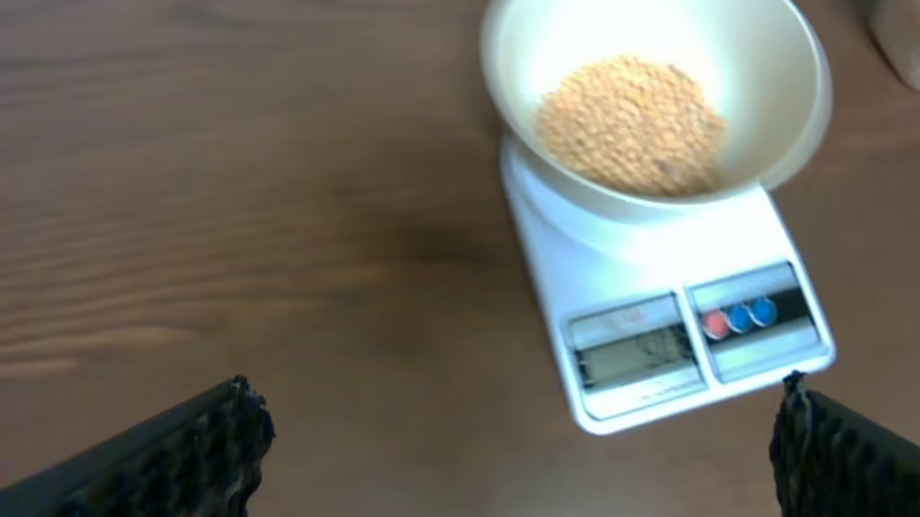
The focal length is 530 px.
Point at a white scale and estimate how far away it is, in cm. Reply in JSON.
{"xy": [642, 285], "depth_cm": 30.2}
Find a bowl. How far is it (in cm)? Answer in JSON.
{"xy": [663, 0], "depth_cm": 31.4}
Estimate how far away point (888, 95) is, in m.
0.391
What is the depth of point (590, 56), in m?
0.337
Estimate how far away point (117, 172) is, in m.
0.340
